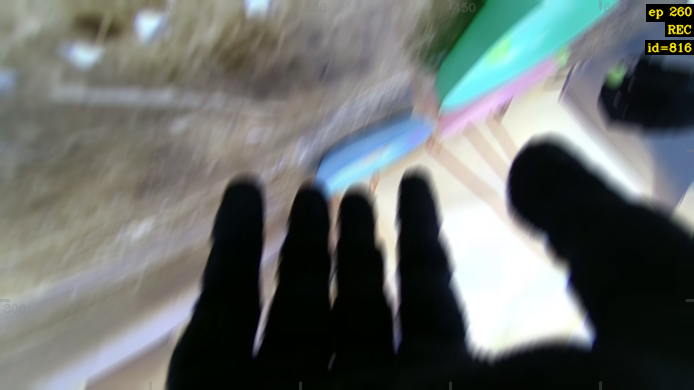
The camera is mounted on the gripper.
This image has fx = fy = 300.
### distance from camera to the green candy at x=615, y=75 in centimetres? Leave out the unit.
37

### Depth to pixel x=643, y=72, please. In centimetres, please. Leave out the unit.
35

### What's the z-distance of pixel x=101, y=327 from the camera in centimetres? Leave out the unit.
46

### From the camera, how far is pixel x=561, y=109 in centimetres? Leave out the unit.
72

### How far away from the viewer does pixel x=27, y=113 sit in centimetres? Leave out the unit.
8

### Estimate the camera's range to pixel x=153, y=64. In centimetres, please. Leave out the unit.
9

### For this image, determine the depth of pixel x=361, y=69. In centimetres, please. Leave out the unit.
15

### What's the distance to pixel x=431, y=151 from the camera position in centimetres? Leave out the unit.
68

